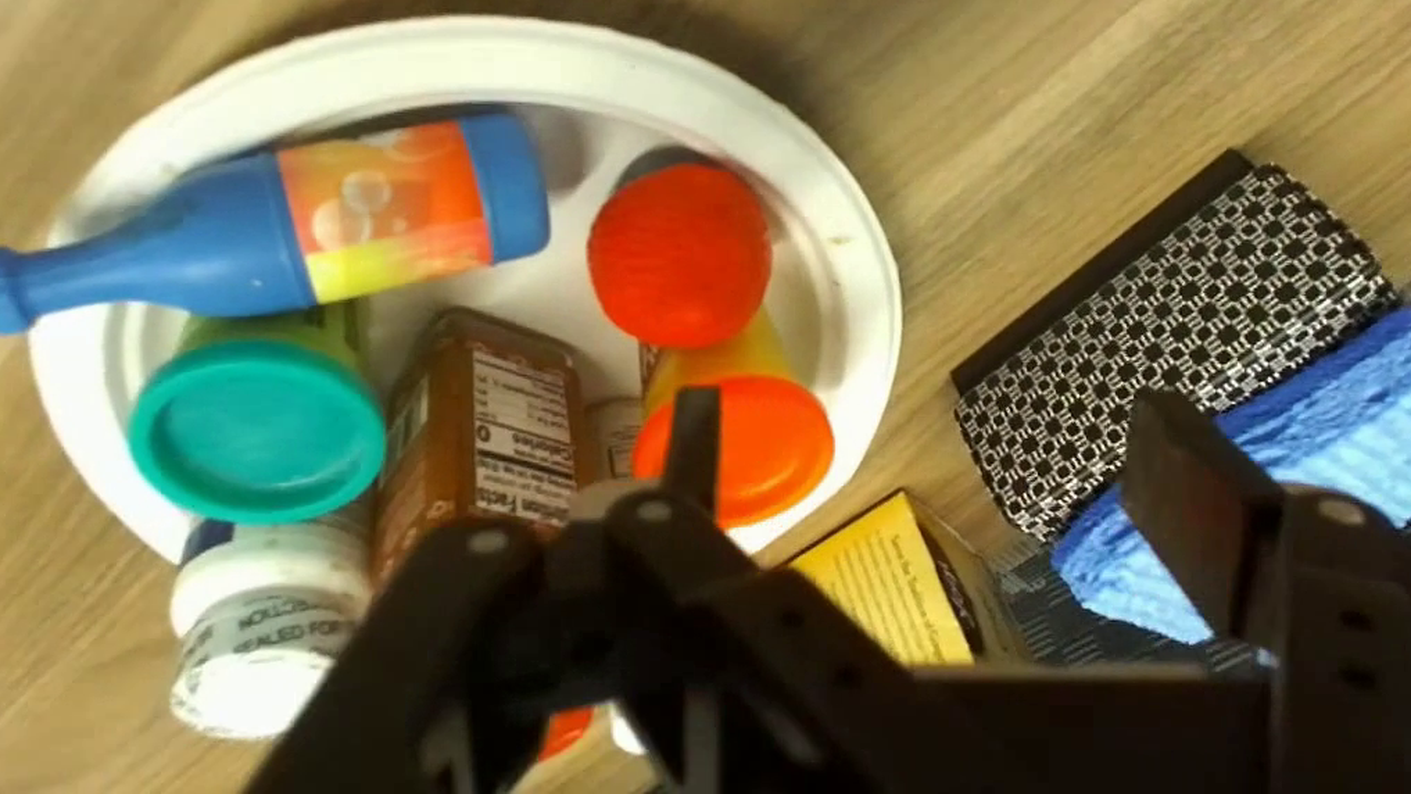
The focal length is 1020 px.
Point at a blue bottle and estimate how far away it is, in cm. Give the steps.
Location: (267, 229)
Opposite edges: (241, 157), (268, 314)
Size in the image = sqrt((268 - 241)^2 + (314 - 157)^2) = 159 px
Actual size: about 3.2 cm
Depth = focal length * actual size / size in the image = 1020 * 3.2 / 159 = 20.5 cm
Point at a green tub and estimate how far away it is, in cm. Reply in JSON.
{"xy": [258, 428], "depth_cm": 21.7}
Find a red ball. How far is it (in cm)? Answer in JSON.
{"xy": [680, 256], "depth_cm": 23.1}
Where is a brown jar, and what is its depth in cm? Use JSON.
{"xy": [486, 436], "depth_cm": 24.2}
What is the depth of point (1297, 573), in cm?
10.2
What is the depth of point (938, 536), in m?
0.372
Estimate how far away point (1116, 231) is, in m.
0.305
